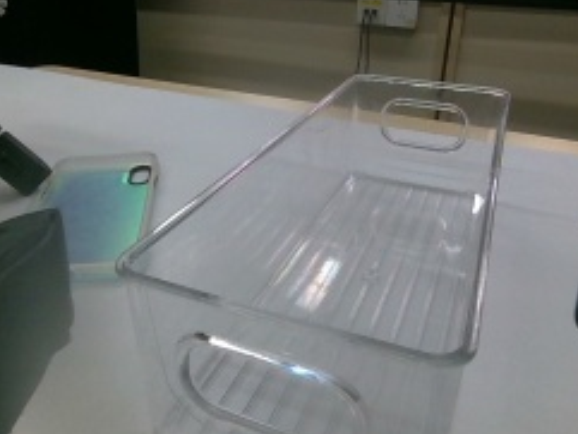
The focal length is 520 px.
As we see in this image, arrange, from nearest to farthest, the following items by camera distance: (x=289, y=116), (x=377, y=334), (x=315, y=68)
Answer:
(x=377, y=334) → (x=289, y=116) → (x=315, y=68)

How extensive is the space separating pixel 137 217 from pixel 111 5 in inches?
48.82

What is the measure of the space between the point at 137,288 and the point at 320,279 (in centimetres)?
13.7

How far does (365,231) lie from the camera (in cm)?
30.8

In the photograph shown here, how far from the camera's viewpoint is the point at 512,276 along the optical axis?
0.271 m

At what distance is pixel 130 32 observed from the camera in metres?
1.431

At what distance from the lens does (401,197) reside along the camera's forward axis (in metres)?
0.345

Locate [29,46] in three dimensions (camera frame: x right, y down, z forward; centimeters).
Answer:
(-61.5, -40.4, 119.7)

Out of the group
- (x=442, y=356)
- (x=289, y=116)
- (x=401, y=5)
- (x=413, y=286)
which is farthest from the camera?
(x=401, y=5)

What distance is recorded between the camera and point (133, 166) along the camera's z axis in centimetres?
38.5

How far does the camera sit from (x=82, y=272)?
0.891 feet

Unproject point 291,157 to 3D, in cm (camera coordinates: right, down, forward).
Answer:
(0.1, -3.0, 26.3)

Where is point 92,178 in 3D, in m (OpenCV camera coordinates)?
(-0.140, -0.027, 0.366)

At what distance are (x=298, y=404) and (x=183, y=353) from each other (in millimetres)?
65

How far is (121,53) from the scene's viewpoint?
1.424 metres

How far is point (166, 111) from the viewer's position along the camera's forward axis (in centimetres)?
49.5

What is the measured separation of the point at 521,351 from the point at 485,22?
1369mm

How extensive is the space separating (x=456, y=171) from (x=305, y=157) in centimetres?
12.5

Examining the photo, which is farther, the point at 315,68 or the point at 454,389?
the point at 315,68

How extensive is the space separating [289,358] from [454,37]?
147.4 centimetres

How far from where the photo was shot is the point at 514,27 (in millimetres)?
1369

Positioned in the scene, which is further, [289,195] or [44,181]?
[44,181]

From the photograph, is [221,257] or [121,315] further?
[121,315]
